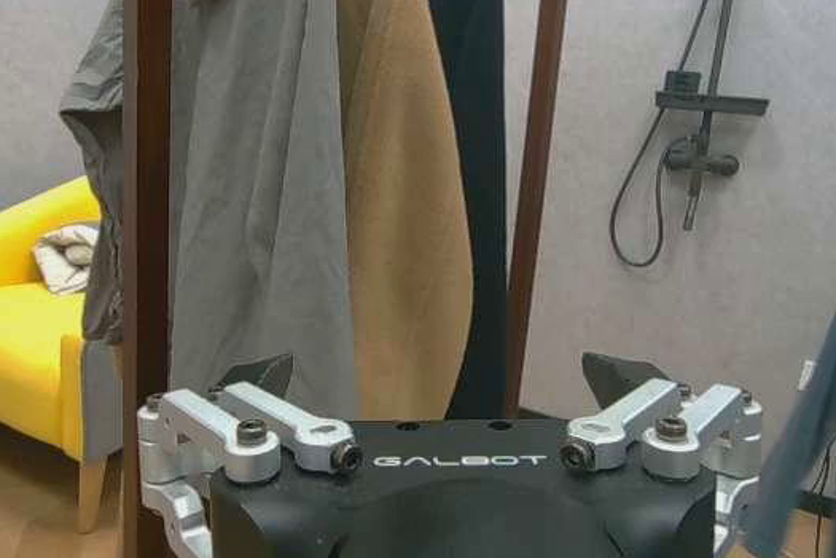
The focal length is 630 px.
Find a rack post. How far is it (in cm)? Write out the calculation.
Pixel: (145, 149)
Opposite edges: (123, 213), (167, 213)
Size in the image = 167 - 123 = 44 px
Physical size: about 4.5 cm
Distance from the camera = focal length * physical size / size in the image = 630 * 4.5 / 44 = 64.4 cm
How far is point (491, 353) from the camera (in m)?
0.717
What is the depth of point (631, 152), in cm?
187.7
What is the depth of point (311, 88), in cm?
50.9
